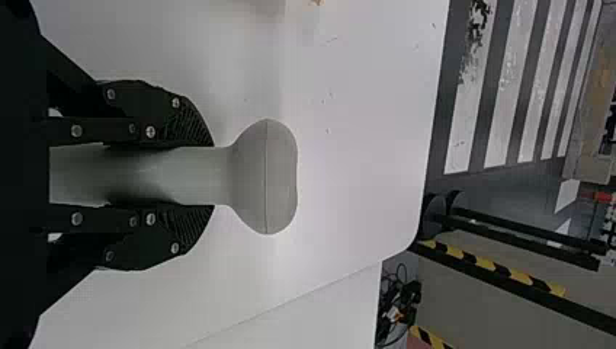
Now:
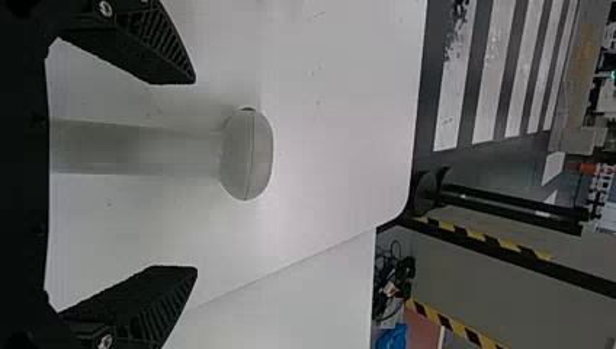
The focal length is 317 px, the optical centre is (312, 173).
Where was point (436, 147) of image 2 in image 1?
[447, 170]
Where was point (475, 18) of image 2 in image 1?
[491, 42]
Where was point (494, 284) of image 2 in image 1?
[504, 315]
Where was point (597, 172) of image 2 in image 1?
[613, 201]
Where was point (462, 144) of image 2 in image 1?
[474, 168]
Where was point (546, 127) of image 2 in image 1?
[561, 153]
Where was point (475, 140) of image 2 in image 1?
[487, 164]
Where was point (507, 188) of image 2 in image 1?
[519, 214]
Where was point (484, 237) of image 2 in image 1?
[494, 266]
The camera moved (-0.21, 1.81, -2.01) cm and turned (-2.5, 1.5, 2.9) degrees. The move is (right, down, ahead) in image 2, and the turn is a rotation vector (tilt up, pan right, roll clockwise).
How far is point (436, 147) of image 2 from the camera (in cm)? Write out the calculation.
Match in image 1: (447, 170)
Lens distortion: small
Corrected for the turn = (447, 170) rotated by (2.5, -1.5, -2.9) degrees = (437, 150)
Parallax in y = 150 - 147 = 3 px, too small to triangulate
Estimated depth: about 228.6 cm
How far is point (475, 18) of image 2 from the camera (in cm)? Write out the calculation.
Match in image 1: (491, 42)
Lens distortion: small
Corrected for the turn = (491, 42) rotated by (2.5, -1.5, -2.9) degrees = (476, 19)
Parallax in x = 476 - 475 = 1 px, too small to triangulate
Estimated depth: about 232.1 cm
